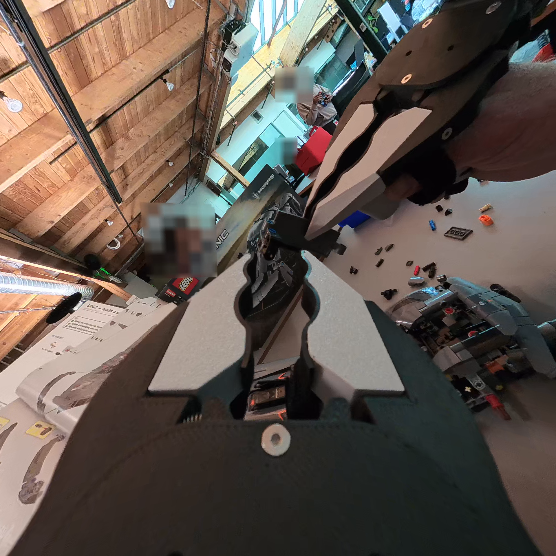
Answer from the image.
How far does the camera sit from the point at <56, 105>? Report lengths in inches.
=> ~87.3in
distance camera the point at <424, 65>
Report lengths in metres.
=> ~0.138m
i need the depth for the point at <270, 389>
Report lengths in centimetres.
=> ~25.1cm
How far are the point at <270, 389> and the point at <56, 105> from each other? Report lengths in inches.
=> ~132.6in
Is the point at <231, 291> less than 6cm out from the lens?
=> no
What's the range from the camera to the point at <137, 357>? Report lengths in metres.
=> ~0.071m
